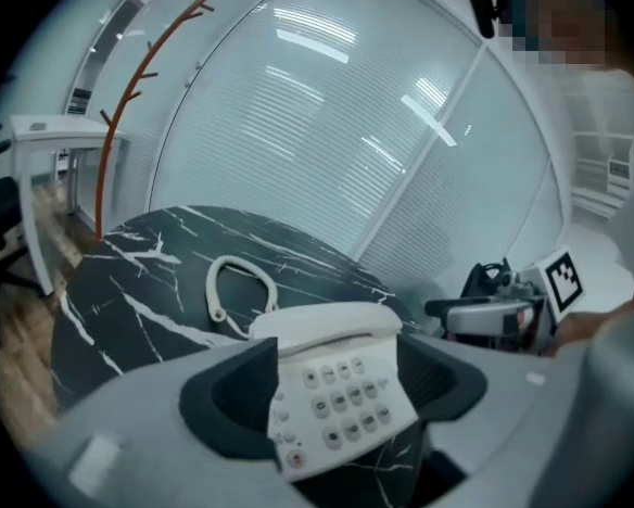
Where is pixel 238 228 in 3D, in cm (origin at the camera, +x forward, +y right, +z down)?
(43.0, -21.7, -7.1)

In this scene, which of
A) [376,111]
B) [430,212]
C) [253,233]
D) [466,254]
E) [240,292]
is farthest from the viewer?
[466,254]

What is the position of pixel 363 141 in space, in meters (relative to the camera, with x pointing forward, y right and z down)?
(0.616, 0.192, -0.490)

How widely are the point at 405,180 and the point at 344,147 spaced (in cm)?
32.2

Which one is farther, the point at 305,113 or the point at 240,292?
the point at 305,113

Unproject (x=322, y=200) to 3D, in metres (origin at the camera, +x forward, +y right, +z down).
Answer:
(0.704, 0.025, -0.238)

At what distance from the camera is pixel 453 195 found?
2.303ft

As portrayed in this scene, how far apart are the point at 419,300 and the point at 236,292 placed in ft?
3.68

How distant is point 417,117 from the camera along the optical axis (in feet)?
1.84

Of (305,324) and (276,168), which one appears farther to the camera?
(276,168)

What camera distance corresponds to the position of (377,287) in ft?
1.92

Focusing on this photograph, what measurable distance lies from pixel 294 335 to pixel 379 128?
827 millimetres

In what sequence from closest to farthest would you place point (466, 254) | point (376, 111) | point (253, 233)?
1. point (253, 233)
2. point (376, 111)
3. point (466, 254)

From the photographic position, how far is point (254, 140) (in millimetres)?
592

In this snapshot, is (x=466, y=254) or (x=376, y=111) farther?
(x=466, y=254)

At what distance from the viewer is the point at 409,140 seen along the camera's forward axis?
60.7cm

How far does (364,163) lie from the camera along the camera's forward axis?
652mm

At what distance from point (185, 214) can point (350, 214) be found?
620 millimetres

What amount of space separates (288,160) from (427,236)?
80.3 centimetres

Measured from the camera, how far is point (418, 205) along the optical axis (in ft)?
2.39

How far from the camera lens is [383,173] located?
0.67 meters

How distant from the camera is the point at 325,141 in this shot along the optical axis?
613mm

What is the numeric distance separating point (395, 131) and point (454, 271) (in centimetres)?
94.7
